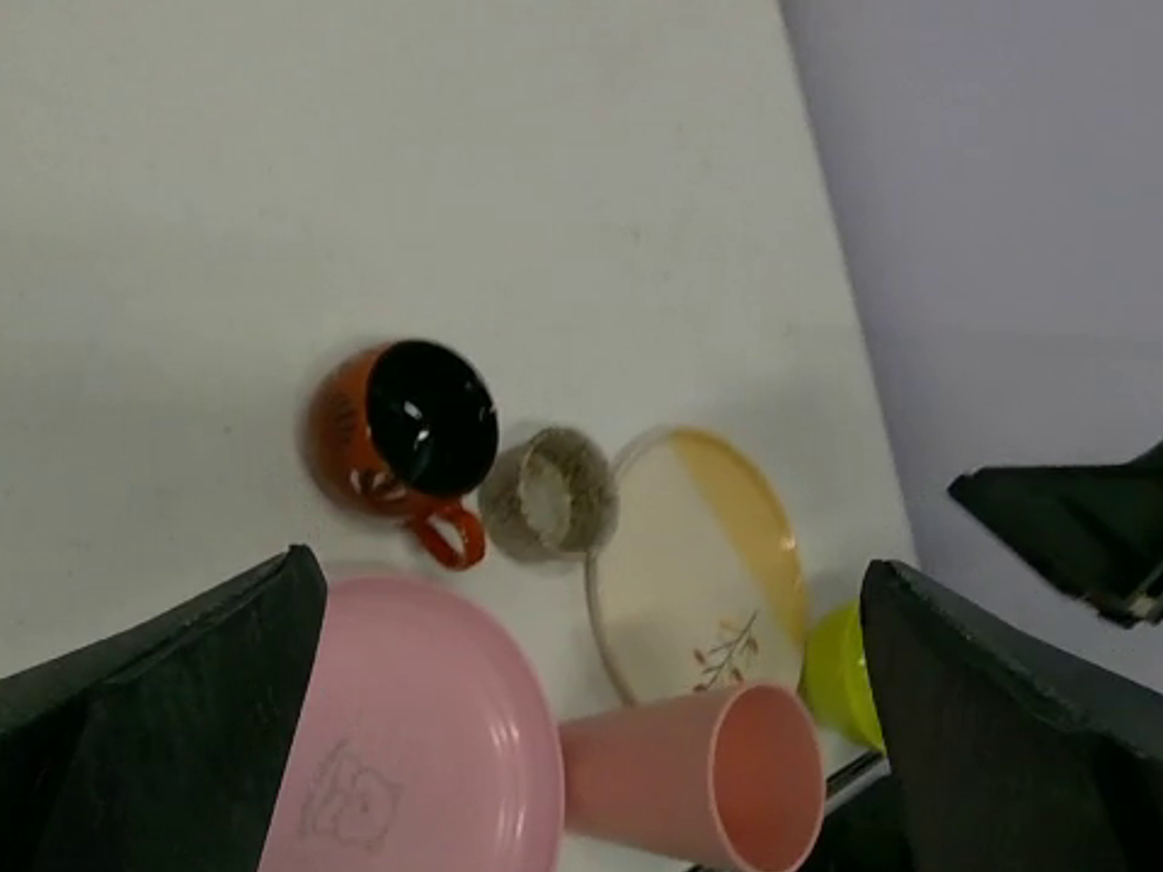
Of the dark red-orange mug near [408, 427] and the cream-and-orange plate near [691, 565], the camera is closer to the dark red-orange mug.
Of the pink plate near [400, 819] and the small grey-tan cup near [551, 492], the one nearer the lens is the pink plate.
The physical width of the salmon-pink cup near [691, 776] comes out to 7.2 centimeters.
